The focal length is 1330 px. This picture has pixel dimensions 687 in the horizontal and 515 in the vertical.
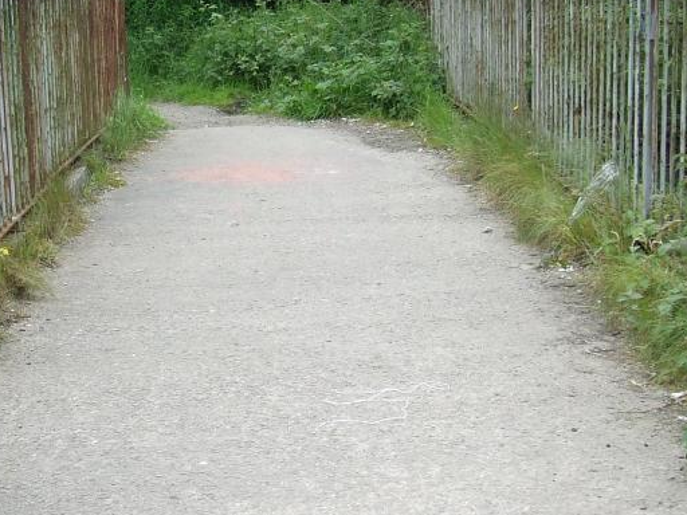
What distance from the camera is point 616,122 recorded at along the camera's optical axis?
7.81m

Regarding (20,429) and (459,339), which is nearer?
(20,429)

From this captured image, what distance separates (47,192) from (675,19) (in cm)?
422

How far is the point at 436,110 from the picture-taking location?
13293mm

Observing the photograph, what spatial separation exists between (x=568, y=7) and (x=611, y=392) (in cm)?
394

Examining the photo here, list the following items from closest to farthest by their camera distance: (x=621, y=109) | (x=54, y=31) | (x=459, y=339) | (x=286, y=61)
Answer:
(x=459, y=339) → (x=621, y=109) → (x=54, y=31) → (x=286, y=61)

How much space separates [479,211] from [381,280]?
2.11 m

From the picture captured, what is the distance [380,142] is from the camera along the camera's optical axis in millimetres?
13227

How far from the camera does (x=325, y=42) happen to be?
1787cm

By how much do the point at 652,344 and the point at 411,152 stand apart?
6.80 meters

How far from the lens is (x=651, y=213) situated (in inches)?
281

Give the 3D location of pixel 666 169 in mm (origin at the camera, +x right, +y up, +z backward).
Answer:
(1663, 452, -7061)

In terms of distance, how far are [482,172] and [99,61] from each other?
4347 mm

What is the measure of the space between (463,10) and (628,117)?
5.95m

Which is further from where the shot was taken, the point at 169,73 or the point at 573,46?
the point at 169,73

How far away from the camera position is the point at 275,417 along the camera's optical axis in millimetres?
5271

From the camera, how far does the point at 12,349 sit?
6269mm

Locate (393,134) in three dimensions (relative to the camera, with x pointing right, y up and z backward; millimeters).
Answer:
(507, 1251, -13736)

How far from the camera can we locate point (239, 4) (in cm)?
2533

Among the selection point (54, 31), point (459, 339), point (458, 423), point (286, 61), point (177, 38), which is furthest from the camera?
point (177, 38)

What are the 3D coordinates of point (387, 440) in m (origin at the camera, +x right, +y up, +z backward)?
(0.16, -0.68, -4.98)

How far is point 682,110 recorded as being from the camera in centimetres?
672

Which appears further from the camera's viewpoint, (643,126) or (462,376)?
(643,126)
